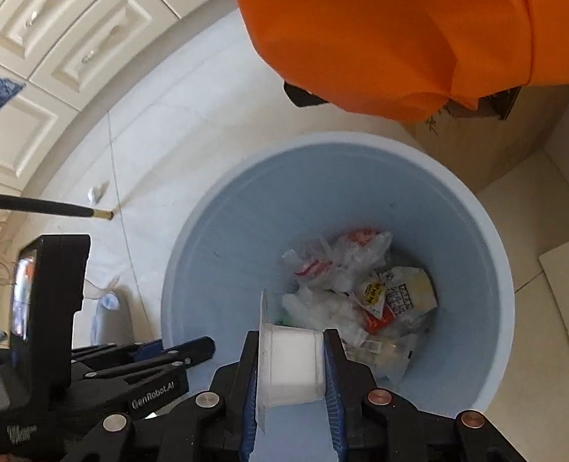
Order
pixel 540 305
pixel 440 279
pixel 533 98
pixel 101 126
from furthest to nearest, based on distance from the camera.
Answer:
pixel 101 126 > pixel 540 305 > pixel 440 279 > pixel 533 98

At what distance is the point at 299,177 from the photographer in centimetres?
25.0

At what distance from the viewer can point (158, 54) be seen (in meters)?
0.741

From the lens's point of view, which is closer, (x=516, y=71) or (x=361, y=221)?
(x=516, y=71)

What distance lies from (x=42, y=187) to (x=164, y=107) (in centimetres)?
61.2

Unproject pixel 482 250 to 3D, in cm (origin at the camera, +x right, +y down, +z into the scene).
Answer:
(11.7, 0.9, 15.7)

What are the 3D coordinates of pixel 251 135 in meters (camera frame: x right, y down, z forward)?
(-0.062, -0.184, 0.575)

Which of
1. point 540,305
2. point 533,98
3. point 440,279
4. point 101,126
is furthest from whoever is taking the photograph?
point 101,126

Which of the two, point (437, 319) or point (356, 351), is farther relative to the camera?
point (356, 351)

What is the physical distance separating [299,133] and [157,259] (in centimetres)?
36.4

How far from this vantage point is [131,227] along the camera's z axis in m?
0.628

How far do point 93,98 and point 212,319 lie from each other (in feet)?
2.800

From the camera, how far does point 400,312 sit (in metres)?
0.342

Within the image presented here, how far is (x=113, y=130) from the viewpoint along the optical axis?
2.492 feet

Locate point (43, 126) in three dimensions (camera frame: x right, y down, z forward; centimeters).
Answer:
(-73.3, -34.3, 69.6)

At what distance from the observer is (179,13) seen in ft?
2.156

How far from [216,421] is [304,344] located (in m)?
0.060

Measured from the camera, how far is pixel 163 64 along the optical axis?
76.2cm

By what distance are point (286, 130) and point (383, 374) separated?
43.5cm

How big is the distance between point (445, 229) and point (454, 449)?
0.183m

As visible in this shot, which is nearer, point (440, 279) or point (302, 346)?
point (302, 346)

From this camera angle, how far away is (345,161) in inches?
8.80

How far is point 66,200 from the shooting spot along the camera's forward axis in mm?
773
